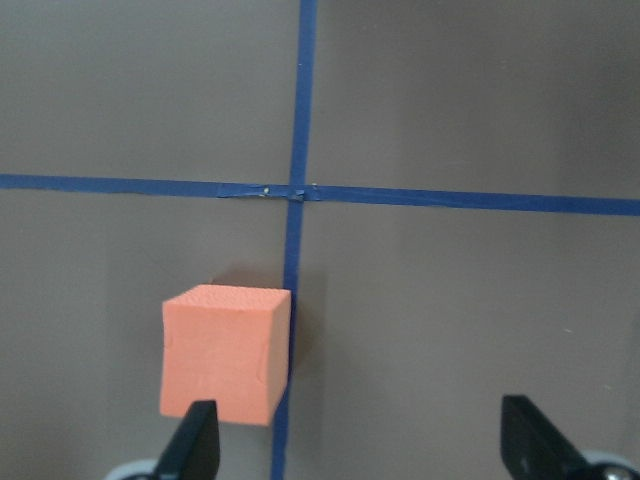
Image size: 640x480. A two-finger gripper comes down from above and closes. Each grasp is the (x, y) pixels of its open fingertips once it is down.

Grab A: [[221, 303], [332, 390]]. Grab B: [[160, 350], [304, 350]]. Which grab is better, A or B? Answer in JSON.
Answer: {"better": "B", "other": "finger_hits_object"}

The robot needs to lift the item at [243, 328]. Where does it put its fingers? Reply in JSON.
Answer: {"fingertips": [[196, 410], [265, 278]]}

